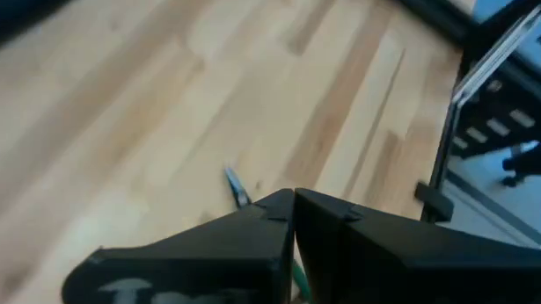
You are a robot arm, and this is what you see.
measured depth of the spot at pixel (266, 24) (inches): 14
the spot at pixel (50, 241) depth estimate (inches): 9
further back: the spot at pixel (427, 68) or the spot at pixel (141, 126): spot at pixel (427, 68)
camera-to-spot at pixel (333, 247) distance (inches): 3
the spot at pixel (400, 61) depth (inches): 17
